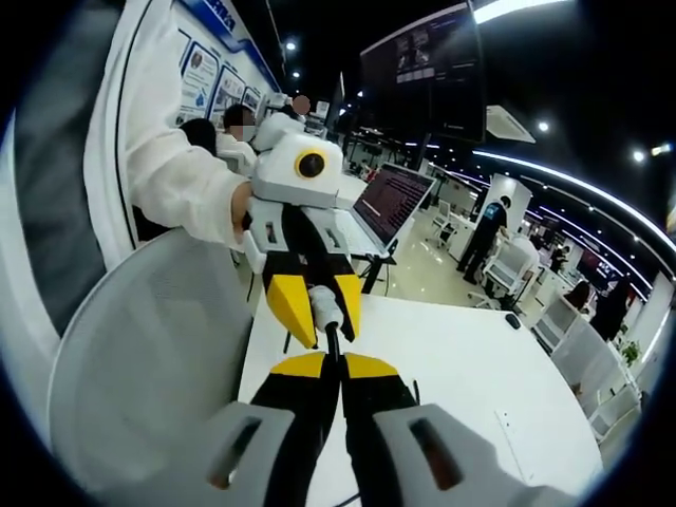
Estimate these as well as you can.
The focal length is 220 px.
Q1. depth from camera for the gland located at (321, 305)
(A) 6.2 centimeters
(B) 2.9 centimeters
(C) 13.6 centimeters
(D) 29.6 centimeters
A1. (C) 13.6 centimeters

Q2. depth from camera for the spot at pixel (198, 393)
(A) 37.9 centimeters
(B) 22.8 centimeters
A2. (B) 22.8 centimeters

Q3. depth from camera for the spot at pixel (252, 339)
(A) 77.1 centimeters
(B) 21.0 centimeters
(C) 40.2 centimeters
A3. (C) 40.2 centimeters

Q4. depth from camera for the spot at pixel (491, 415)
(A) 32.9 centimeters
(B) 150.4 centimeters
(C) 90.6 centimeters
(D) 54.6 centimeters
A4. (A) 32.9 centimeters

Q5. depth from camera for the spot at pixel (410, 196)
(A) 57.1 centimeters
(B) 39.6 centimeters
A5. (A) 57.1 centimeters

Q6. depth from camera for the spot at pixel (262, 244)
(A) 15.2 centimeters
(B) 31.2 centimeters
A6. (A) 15.2 centimeters

